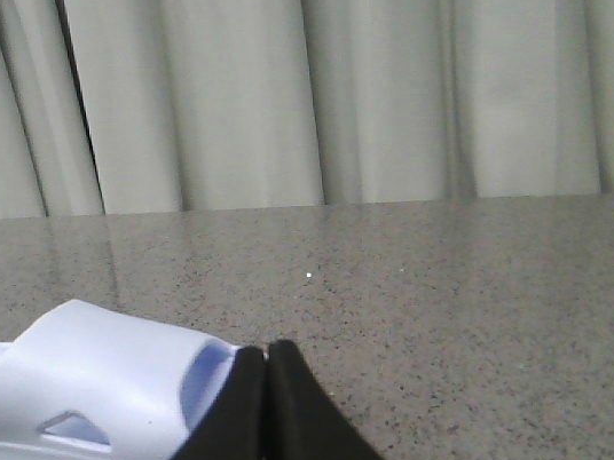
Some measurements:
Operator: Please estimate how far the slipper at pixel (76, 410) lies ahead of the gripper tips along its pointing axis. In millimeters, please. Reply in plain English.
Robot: Along the gripper's pointing direction, the slipper at pixel (76, 410) lies ahead of the fingertips by 94 millimeters.
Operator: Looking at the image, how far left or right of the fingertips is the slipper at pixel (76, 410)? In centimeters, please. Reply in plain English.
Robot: The off-center distance of the slipper at pixel (76, 410) from the gripper centerline is 7.8 centimeters left.
